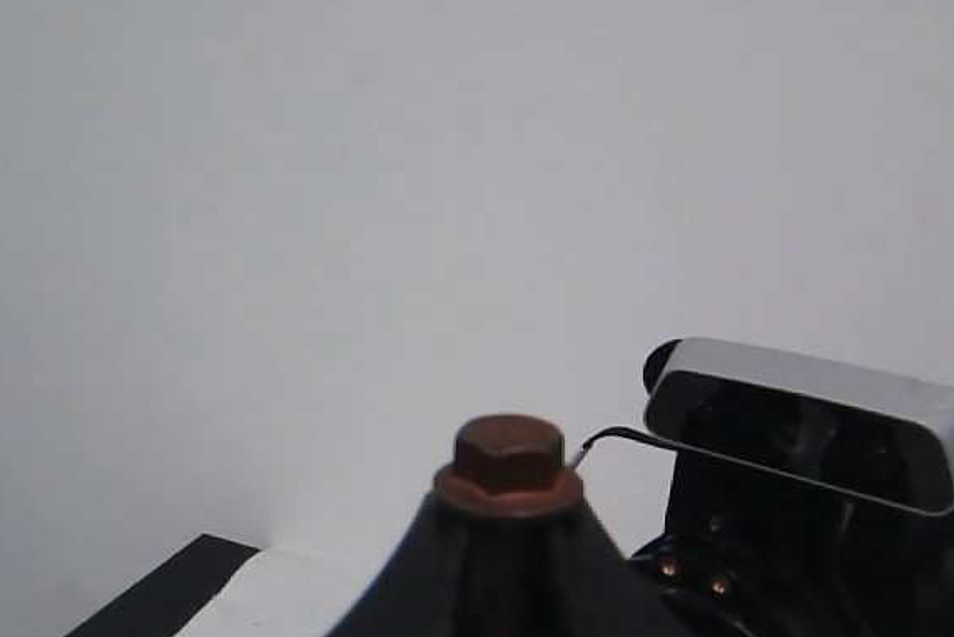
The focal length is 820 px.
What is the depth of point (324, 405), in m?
0.735
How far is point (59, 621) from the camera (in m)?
0.899
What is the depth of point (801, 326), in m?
0.602
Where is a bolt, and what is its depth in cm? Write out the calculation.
Position in the image: (510, 462)
Opposite edges: (453, 454), (562, 454)
Apparent span = 562 - 453 = 109 px
Physical span ~ 1.4 cm
Depth = focal length * physical span / apparent span = 820 * 1.4 / 109 = 10.5 cm
